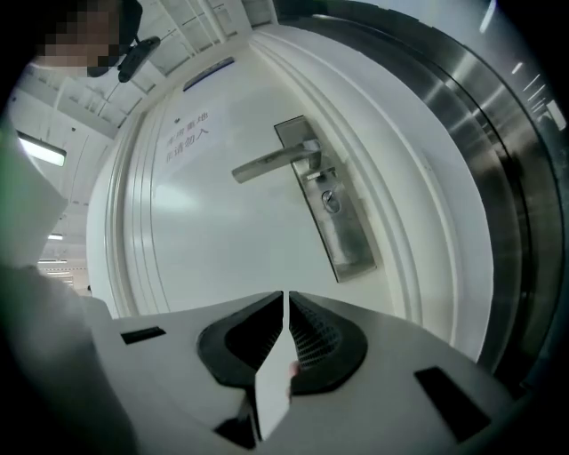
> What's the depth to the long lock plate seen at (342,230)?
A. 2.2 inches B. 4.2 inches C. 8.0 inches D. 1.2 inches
C
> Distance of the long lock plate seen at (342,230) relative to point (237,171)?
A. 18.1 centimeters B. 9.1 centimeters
A
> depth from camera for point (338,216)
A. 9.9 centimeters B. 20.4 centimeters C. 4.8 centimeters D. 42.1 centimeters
B
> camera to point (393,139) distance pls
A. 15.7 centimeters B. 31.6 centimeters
A
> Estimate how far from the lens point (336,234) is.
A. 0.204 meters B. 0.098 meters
A
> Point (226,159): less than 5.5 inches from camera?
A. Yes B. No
B
